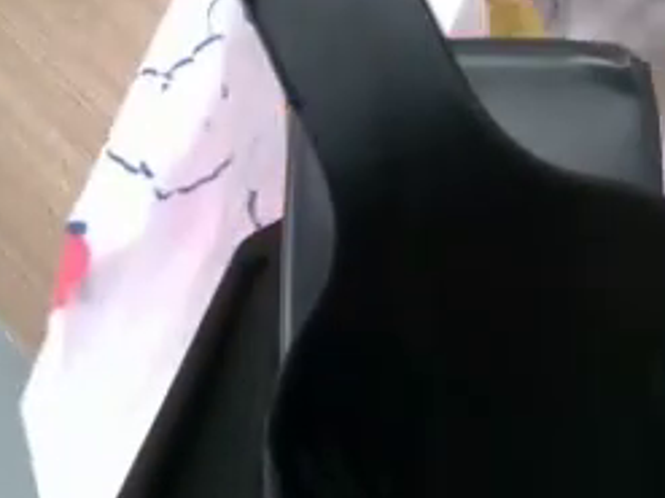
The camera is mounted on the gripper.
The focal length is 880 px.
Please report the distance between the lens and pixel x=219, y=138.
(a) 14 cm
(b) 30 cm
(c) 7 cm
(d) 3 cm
(b) 30 cm
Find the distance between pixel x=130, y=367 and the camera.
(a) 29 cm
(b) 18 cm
(a) 29 cm
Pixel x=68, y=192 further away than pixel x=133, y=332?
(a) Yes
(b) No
(a) Yes
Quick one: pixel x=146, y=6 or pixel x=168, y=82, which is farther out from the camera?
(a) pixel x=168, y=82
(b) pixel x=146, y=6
(b) pixel x=146, y=6
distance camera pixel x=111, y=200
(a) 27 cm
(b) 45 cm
(a) 27 cm
